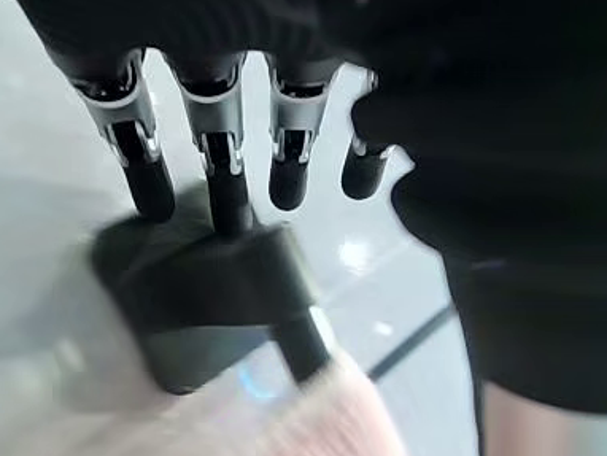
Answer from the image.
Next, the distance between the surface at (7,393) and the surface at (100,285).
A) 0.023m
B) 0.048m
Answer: B
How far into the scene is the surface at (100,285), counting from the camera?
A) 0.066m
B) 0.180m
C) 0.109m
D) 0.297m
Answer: B
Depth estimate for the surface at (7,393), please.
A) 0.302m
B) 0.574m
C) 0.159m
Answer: C
